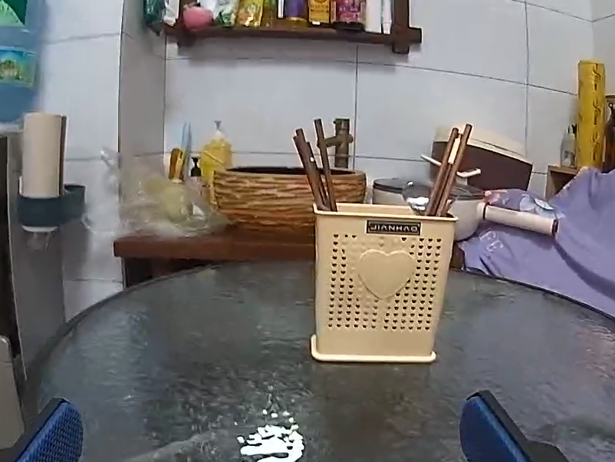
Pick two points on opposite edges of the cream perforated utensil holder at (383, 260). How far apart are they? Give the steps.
True size ≈ 13.2 cm
Edge pixels: (316, 281), (445, 285)
Apparent size = sqrt((445 - 316)^2 + (285 - 281)^2) = 129 px
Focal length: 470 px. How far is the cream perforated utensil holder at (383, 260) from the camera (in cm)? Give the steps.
Distance from the camera = focal length * true size / apparent size = 470 * 13.2 / 129 = 48.1 cm
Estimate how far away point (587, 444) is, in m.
0.310
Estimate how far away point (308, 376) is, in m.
0.449
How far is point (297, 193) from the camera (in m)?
1.017
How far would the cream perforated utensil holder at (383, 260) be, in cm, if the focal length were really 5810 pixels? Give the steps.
Distance from the camera = focal length * true size / apparent size = 5810 * 13.2 / 129 = 594.5 cm
